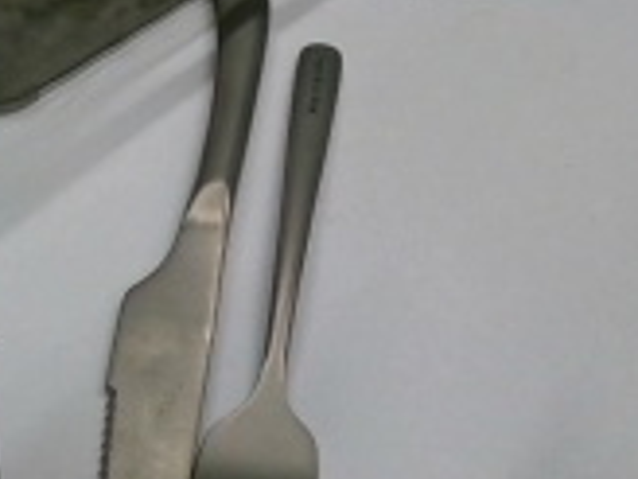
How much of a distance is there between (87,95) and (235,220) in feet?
0.210

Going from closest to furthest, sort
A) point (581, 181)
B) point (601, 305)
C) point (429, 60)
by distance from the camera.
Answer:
point (601, 305) → point (581, 181) → point (429, 60)

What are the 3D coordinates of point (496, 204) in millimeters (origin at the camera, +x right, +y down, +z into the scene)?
(47, -9, 223)

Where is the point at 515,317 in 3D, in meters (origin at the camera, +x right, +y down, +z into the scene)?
(0.046, 0.018, 0.195)

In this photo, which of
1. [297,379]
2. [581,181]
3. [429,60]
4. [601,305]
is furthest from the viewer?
[429,60]

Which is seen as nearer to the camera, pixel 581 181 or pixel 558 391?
pixel 558 391

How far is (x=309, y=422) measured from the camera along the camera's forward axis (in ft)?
0.555

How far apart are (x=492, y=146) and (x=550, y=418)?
0.303ft

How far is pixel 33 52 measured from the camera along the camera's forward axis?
23.0 centimetres

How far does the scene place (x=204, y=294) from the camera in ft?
0.624

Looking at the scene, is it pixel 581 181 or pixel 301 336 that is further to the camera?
pixel 581 181

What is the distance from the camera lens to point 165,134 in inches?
9.16

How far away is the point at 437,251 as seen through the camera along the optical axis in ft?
0.684

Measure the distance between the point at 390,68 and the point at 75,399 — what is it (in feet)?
0.480

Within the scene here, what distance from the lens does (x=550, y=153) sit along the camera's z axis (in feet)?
0.792

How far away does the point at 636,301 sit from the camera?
0.202 metres

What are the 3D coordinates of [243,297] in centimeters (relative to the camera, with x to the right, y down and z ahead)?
(-1.7, 1.4, 19.2)

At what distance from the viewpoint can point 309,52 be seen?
0.261 m

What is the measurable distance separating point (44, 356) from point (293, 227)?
0.065 metres

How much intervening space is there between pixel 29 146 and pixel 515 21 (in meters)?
0.165

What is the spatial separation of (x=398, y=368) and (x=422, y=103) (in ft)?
0.326

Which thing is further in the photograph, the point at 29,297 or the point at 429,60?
the point at 429,60

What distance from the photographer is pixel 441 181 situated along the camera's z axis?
9.00 inches
